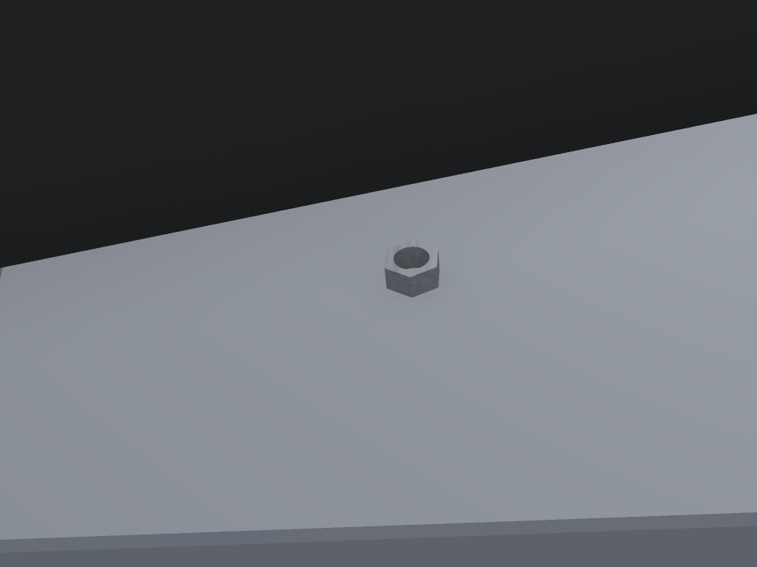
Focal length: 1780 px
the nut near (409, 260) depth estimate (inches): 17.5
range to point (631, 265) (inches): 17.3
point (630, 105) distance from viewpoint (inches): 18.6
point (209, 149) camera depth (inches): 17.7
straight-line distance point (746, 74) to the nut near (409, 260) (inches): 4.2
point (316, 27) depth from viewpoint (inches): 17.1
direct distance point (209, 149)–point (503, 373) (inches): 3.8
